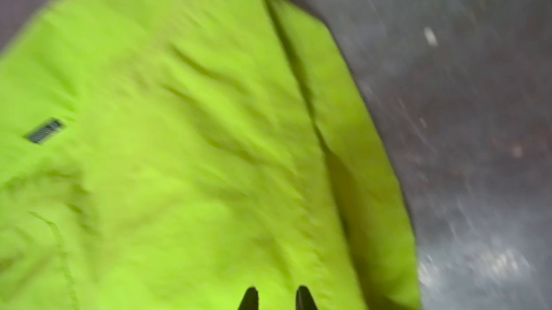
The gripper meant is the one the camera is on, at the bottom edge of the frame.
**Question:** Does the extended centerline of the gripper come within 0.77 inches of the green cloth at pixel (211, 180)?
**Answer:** No.

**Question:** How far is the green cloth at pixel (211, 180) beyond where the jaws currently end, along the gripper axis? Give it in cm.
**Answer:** 6.7 centimetres.

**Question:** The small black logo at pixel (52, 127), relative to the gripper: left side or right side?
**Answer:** Left.

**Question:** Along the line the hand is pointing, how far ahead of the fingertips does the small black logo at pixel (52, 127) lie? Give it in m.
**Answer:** 0.140 metres.

